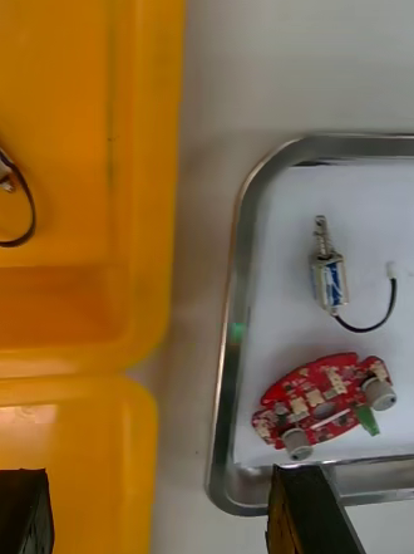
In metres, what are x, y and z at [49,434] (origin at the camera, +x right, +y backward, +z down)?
(-0.099, -0.307, 0.098)

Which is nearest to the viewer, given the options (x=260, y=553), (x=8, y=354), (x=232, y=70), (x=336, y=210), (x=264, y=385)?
(x=8, y=354)

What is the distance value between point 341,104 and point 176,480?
269mm

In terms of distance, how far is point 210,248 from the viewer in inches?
10.71

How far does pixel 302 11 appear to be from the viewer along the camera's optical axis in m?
0.224

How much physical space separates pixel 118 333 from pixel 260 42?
14.8 centimetres

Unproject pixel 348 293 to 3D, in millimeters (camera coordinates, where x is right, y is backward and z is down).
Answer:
(78, -283, 9)

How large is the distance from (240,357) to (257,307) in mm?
33

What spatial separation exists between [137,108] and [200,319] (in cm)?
15.6

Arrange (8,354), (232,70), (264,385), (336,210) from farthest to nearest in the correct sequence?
1. (264,385)
2. (336,210)
3. (232,70)
4. (8,354)

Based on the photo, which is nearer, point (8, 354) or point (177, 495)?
point (8, 354)

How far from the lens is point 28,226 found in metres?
0.240

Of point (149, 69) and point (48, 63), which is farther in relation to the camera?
point (48, 63)

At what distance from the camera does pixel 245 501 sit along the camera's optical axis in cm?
33.9

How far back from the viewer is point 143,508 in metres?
0.260

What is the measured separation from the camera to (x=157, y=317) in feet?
0.667

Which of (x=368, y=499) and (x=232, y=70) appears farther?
(x=368, y=499)

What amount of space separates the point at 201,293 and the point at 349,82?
135 mm

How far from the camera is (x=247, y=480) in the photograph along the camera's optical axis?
13.64 inches

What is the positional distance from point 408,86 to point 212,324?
0.165 m

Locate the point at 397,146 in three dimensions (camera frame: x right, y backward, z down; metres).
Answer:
(0.089, -0.236, -0.061)

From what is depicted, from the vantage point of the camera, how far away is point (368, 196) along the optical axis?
27.4cm

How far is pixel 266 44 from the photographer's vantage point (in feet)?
0.744
